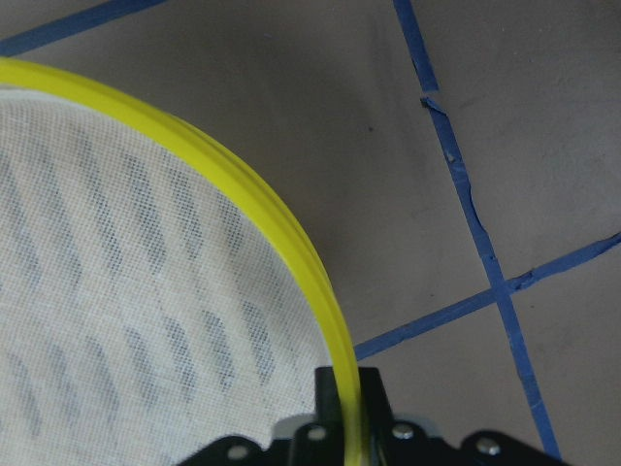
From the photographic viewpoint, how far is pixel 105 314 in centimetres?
17.2

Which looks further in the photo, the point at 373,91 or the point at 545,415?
the point at 545,415

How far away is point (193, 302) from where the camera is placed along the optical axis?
0.559 ft

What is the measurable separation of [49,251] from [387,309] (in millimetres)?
191

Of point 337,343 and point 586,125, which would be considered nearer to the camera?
point 337,343

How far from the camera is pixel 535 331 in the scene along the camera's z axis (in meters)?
0.298

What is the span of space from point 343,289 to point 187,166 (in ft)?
0.493

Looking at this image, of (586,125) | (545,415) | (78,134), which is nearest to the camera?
(78,134)

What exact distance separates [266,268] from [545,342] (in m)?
0.227

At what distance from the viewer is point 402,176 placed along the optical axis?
0.276 m

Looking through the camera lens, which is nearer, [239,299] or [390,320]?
[239,299]

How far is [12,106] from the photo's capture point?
0.151 metres

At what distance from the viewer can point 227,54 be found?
256 millimetres

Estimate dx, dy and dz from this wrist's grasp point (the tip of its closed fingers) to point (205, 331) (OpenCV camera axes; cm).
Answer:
(-5.3, -2.0, 1.2)

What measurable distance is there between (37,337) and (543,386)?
11.78 inches

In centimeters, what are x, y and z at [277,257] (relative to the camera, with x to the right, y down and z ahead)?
(-1.3, 0.9, 16.2)

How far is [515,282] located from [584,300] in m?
0.052

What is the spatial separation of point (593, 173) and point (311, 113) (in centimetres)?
18.6

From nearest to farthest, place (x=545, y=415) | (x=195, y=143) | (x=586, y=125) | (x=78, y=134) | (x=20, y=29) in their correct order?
(x=195, y=143), (x=78, y=134), (x=20, y=29), (x=586, y=125), (x=545, y=415)

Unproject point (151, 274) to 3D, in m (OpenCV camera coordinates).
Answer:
(-0.060, 0.015, 0.168)

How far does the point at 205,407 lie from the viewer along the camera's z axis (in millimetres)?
174

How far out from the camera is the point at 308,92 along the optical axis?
0.865 ft

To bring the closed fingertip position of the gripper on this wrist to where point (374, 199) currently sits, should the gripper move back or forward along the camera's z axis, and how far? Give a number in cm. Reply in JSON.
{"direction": "forward", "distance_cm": 11.5}

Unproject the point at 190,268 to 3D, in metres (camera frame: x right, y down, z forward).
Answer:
(-0.045, 0.013, 0.168)

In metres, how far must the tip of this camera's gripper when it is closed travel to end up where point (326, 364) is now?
0.013

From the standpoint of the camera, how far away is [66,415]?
0.177m

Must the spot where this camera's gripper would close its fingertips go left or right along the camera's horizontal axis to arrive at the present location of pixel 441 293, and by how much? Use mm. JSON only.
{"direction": "right", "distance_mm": 70}
